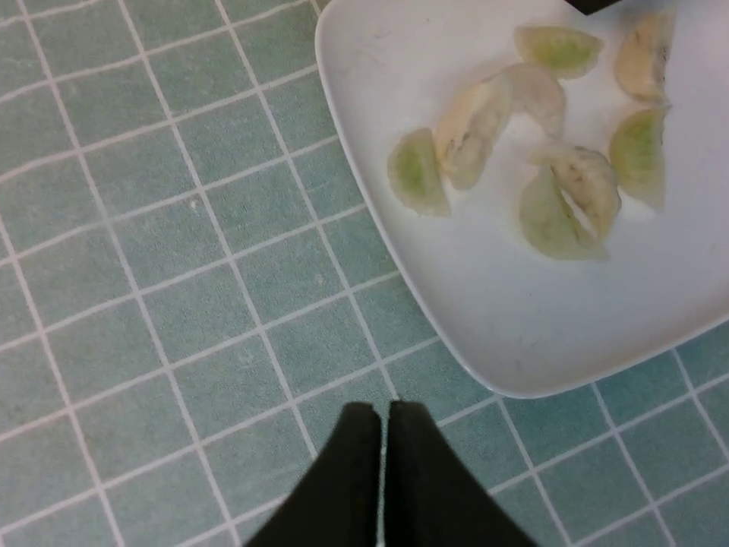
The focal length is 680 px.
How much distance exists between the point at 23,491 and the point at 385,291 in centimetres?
19.2

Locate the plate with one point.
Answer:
[566,319]

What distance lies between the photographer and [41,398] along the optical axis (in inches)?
12.73

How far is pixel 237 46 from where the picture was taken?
37.1 cm

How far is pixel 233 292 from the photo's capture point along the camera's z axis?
34.3cm

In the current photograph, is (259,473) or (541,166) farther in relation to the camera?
(541,166)

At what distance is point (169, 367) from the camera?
332 mm

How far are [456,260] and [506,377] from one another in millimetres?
65

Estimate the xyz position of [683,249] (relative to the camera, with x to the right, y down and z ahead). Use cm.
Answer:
(17.0, -1.3, 36.5)

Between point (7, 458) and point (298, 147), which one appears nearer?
point (7, 458)

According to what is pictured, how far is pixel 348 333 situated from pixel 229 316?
0.06m

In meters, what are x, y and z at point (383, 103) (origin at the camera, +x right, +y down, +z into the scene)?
(0.010, -0.090, 0.365)

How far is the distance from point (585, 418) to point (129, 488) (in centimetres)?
22.4

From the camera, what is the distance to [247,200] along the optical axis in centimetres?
35.4

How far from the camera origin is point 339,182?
0.36m

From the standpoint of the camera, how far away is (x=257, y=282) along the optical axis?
0.34m

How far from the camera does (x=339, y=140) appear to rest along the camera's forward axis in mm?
364
